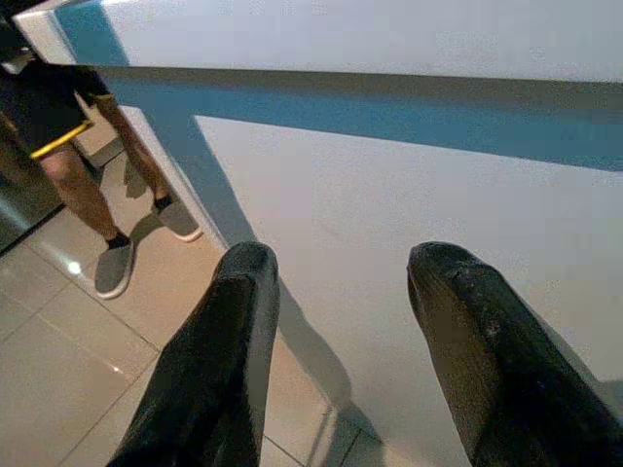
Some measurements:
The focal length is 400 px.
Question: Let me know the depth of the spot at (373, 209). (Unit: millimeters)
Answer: 227

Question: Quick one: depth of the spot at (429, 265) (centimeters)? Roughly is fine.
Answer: 9

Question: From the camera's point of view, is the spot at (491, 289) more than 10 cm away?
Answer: No

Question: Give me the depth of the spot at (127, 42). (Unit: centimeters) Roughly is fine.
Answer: 23

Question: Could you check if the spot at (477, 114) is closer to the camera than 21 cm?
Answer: Yes

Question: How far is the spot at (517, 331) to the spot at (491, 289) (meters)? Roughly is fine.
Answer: 0.01

